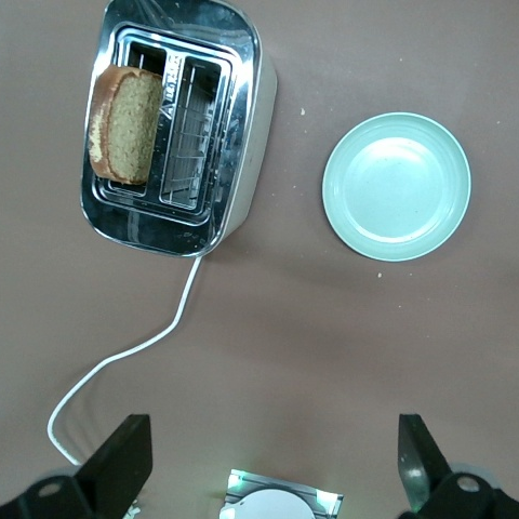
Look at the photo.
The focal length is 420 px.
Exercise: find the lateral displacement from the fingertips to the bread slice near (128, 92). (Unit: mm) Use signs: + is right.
-144
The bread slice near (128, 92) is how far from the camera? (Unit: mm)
366
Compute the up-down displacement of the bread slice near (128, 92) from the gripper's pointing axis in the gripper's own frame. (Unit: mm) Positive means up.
+195
